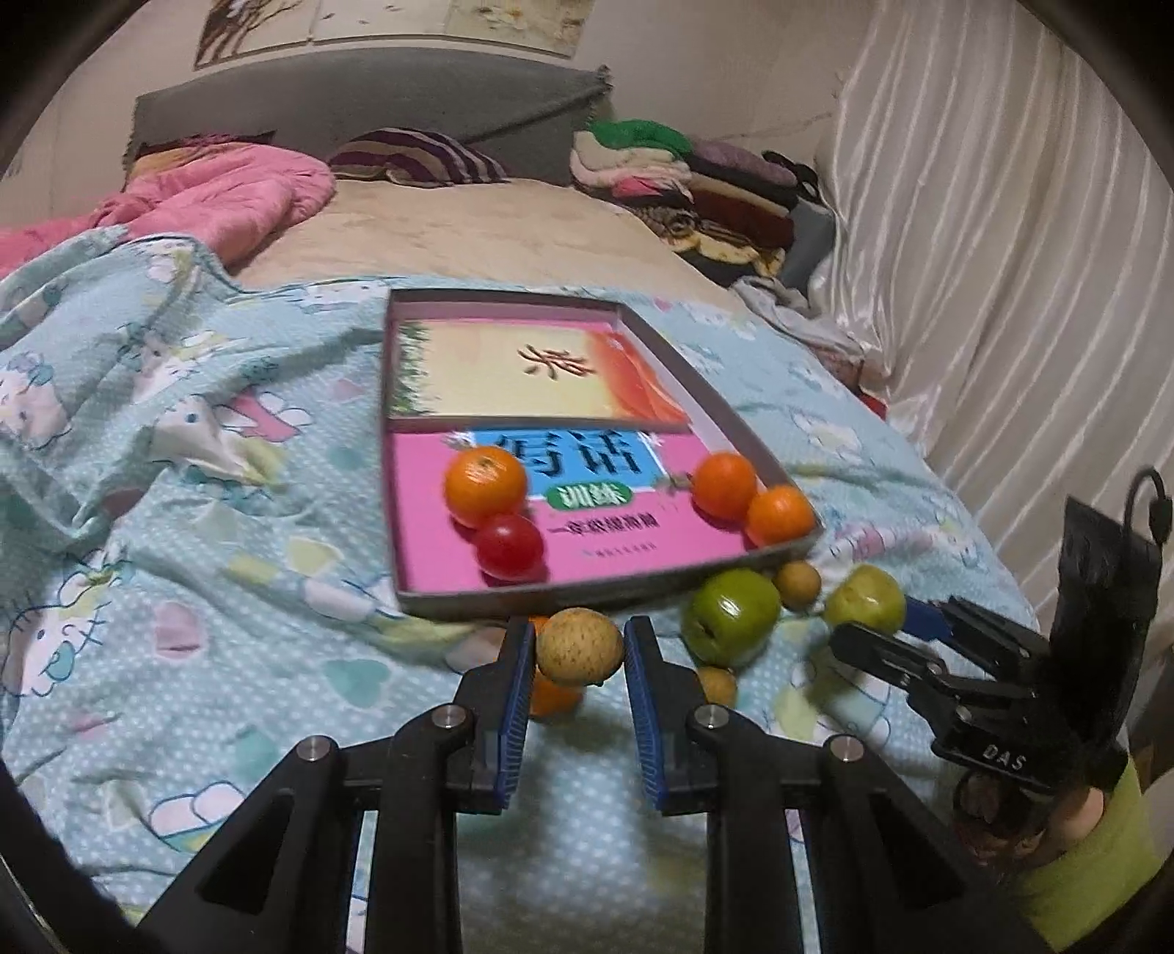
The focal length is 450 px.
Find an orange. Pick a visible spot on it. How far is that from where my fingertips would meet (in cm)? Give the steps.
Where the fingertips would meet: at (582, 632), depth ≈ 13.1 cm
Orange: at (483, 478), depth ≈ 19.2 cm
Forward = object depth - fingertip depth = 19.2 - 13.1 = 6.1 cm
Right of the fingertips ≈ -4.3 cm
Down from the fingertips ≈ -5.0 cm
Distance = √(forward² + right² + down²) = √(6.1² + (-4.3)² + (-5.0)²) = 9.0 cm
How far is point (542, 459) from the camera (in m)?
0.26
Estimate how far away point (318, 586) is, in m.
0.14
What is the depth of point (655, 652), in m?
0.10
